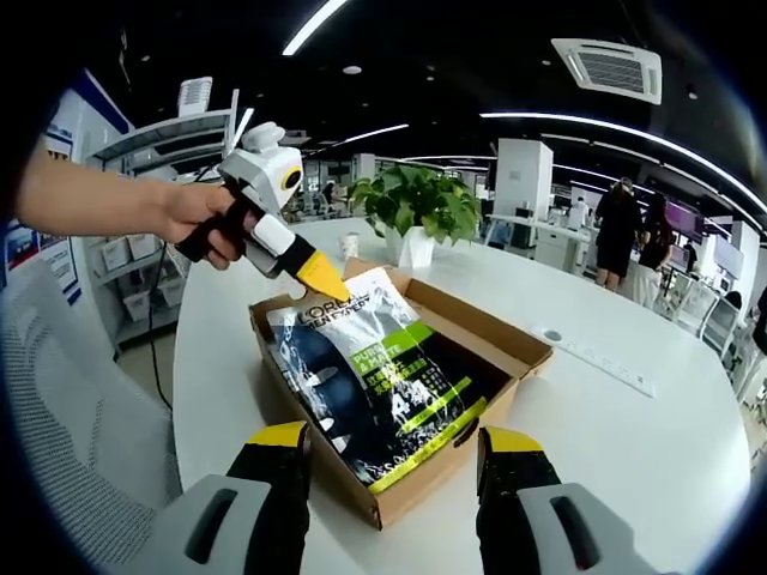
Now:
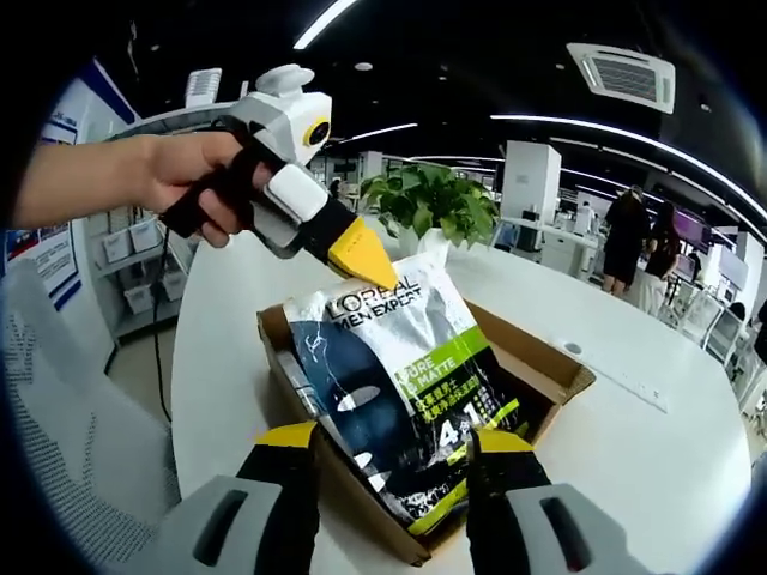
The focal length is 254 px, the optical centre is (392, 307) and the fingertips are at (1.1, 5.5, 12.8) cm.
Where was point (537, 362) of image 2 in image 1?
[508, 346]
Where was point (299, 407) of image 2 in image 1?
[285, 389]
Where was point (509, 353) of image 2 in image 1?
[482, 339]
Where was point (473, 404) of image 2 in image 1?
[422, 381]
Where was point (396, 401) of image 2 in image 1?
[351, 378]
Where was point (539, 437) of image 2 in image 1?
[491, 406]
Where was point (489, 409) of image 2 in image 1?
[440, 385]
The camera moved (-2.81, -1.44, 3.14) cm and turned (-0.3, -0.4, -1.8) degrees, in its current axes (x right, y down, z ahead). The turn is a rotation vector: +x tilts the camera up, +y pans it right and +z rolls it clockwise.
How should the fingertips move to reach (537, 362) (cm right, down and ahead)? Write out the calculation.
Same point in image 1: (508, 346)
Lens distortion: too large to triangulate
Depth by eye: about 30.9 cm
Right of the camera: about 20.4 cm
Down from the camera: about 7.6 cm
Offset = (right, down, depth) - fingertips = (20.4, 7.6, 30.9) - (1.1, 5.5, 12.8) = (19.3, 2.1, 18.1) cm
Is that point where the fingertips would close? no
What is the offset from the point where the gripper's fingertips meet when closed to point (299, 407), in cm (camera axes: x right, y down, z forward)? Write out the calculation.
Same point in image 1: (285, 389)
Lens distortion: too large to triangulate
Depth by eye: about 20.1 cm
Right of the camera: about -8.2 cm
Down from the camera: about 8.8 cm
Offset = (right, down, depth) - fingertips = (-8.2, 8.8, 20.1) - (1.1, 5.5, 12.8) = (-9.3, 3.3, 7.3) cm
Is that point where the fingertips would close? no
